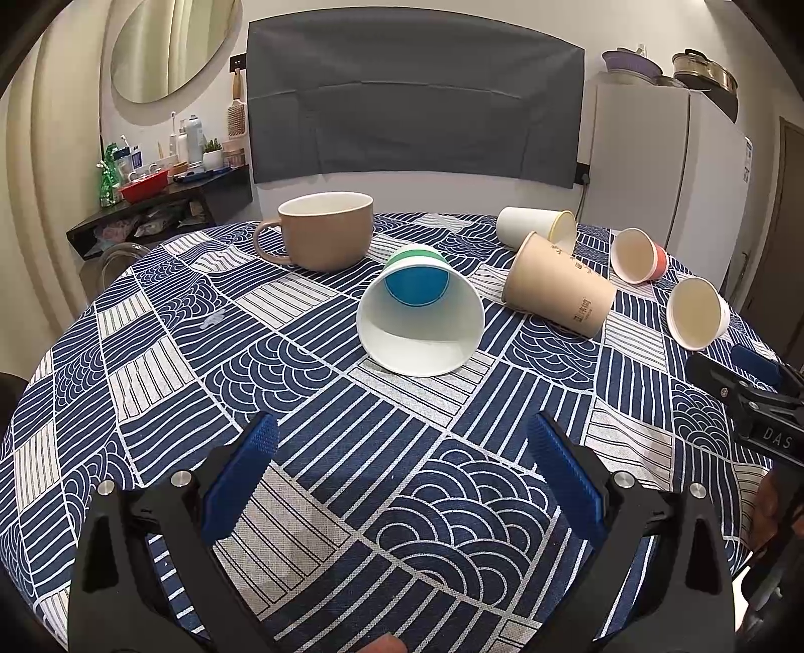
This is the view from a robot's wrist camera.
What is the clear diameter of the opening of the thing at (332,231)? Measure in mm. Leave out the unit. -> 91
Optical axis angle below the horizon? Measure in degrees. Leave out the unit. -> 36
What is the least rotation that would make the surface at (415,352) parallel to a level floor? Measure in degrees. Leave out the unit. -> 2
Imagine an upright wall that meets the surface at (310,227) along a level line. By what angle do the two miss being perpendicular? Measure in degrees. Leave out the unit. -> 86
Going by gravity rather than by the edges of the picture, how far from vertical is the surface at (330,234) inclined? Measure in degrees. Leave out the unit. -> 7
